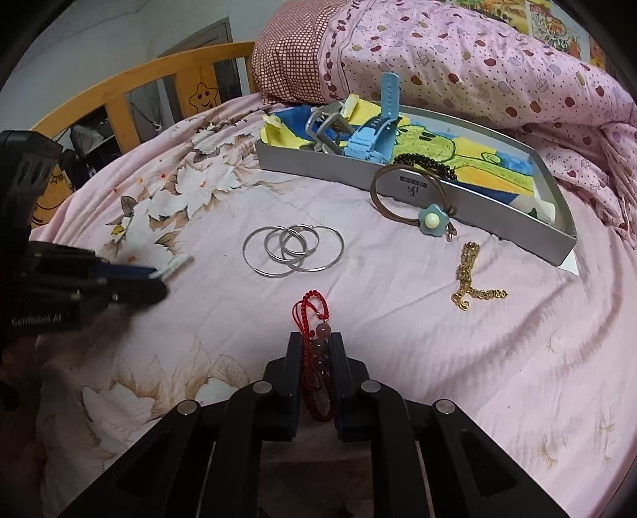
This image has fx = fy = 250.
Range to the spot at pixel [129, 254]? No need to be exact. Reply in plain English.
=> Looking through the camera, the spot at pixel [129, 254] is about 186 millimetres away.
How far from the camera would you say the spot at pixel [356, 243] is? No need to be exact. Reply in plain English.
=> In this image, the depth of the spot at pixel [356, 243] is roughly 171 millimetres.
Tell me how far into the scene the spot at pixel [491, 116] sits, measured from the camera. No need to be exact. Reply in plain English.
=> In camera coordinates, the spot at pixel [491, 116] has a depth of 245 millimetres.
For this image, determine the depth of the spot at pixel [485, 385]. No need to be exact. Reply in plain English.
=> The depth of the spot at pixel [485, 385] is 96 millimetres.
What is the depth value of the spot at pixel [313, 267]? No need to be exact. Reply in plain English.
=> Seen from the camera, the spot at pixel [313, 267] lies at a depth of 162 millimetres.
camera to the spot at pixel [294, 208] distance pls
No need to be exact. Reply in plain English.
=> The image puts the spot at pixel [294, 208] at a depth of 201 millimetres.
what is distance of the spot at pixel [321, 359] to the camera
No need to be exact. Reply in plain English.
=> From the lens, the spot at pixel [321, 359] is about 115 millimetres away.
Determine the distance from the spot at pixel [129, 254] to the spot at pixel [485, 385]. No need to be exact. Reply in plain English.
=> Measured in 3D, the distance from the spot at pixel [129, 254] to the spot at pixel [485, 385] is 293 millimetres.
